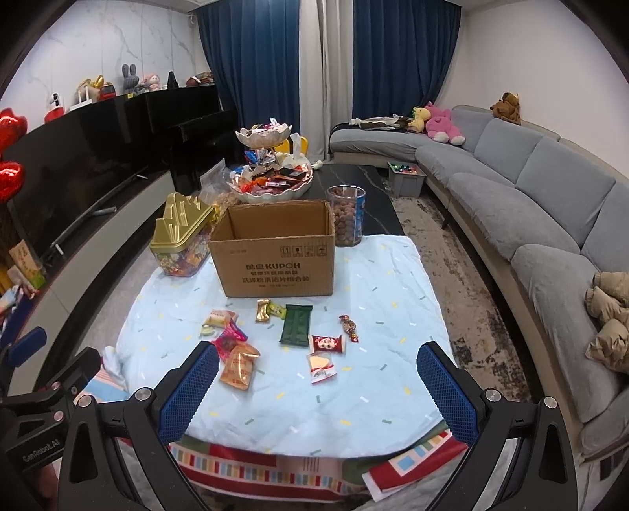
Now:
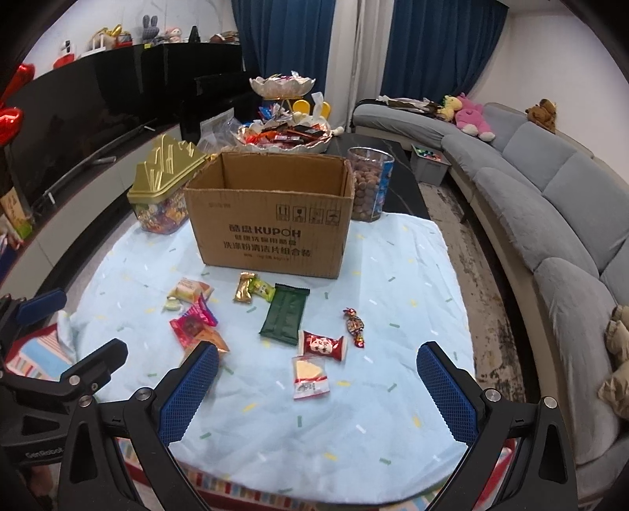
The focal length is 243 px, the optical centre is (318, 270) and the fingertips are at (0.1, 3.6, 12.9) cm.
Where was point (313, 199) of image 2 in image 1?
[305, 239]
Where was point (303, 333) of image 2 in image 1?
[312, 337]
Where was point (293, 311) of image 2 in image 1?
[302, 323]
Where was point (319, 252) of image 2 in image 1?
[315, 277]
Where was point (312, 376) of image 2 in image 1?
[323, 366]
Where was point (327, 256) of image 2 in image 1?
[321, 279]
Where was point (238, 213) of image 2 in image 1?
[252, 255]
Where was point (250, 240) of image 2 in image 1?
[263, 275]
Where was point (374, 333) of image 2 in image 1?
[365, 330]
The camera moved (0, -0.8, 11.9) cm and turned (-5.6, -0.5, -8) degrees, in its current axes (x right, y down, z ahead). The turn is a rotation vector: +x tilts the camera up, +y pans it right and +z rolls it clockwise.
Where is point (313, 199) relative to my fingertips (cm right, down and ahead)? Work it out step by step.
Same point in image 1: (305, 239)
Lens distortion: too large to triangulate
Depth by eye ≈ 28.2 cm
Right of the camera ≈ -0.6 cm
Down from the camera ≈ -8.6 cm
Offset = (right, down, depth) − fingertips = (-0.6, -8.6, 28.2) − (0.1, 3.6, 12.9) = (-0.7, -12.2, 15.3) cm
Between the fingers? no
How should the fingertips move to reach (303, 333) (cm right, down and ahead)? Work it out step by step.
Same point in image 1: (312, 337)
Lens distortion: small
Without the rotation = (312, 337) rotated by (5.6, 0.5, 8) degrees = (307, 311)
Shift in y = 311 − 333 = -22 px
Pixels from centre = 311 − 270 = 41 px
Depth = (focal length × move down − pixels from centre × move ahead) / shift = (243 × (-0.8) − 41 × 11.9) / (-22) = (-194.4 − 487.9) / (-22) = -682.3 / (-22) = 31.0 cm
Right of the camera ≈ -1.9 cm
Down from the camera ≈ 8.2 cm
Offset = (right, down, depth) − fingertips = (-1.9, 8.2, 31.0) − (0.1, 3.6, 12.9) = (-2.0, 4.6, 18.1) cm
Between the fingers? no
